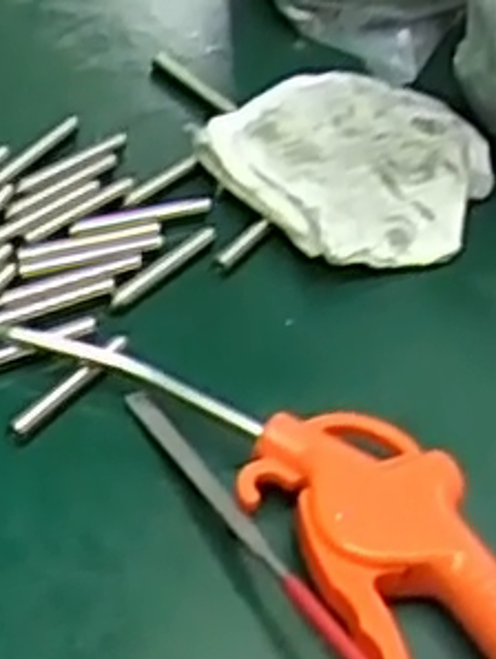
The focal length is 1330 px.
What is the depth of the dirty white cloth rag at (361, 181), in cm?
54.6
